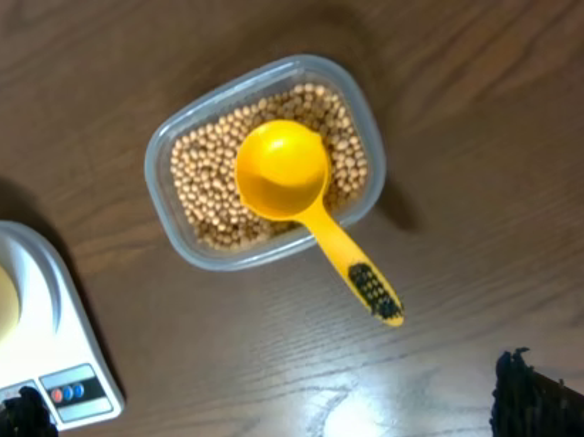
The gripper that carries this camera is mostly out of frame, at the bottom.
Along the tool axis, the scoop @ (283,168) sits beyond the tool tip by 24 centimeters.
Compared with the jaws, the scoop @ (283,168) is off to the right.
